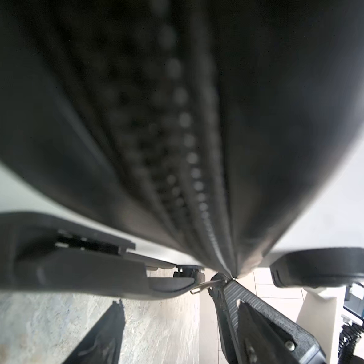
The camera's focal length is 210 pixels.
Okay, how far behind the spot at x=328, y=350 does the spot at x=345, y=299 sit? -> 27 mm
Does the gap between the lens and the spot at x=352, y=316 exceed 98 mm? -> Yep
Checking: how far is the spot at x=242, y=338 from my camera right now? -> 83 mm
Please report the distance between the lens and the spot at x=346, y=350. -> 187 mm
Between the spot at x=352, y=316 and the spot at x=328, y=350, how far is it? -> 49 mm
I need to know if the spot at x=152, y=335 is closer than 200 mm to the camera. -> Nope
